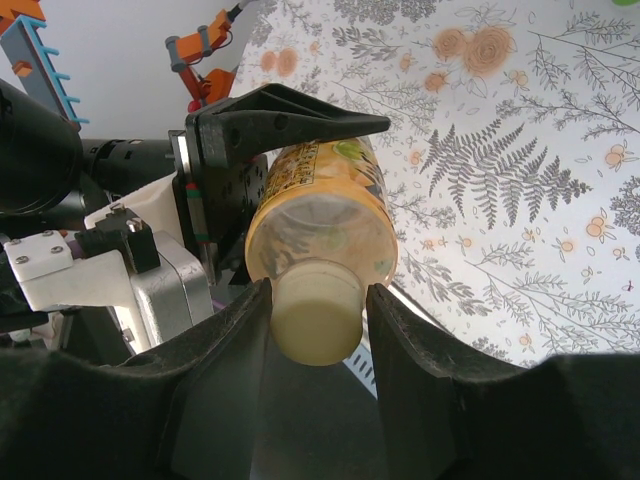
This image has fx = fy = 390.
If the camera can't move and both are equally far away, which of the pale yellow cap located at 318,295 or the yellow-orange bottle located at 321,237 would need a more telephoto setting to fill the picture?
the pale yellow cap
If a camera's view just spans the yellow-orange bottle located at 321,237, would the pale yellow cap located at 318,295 at that same distance fit inside it too?
yes
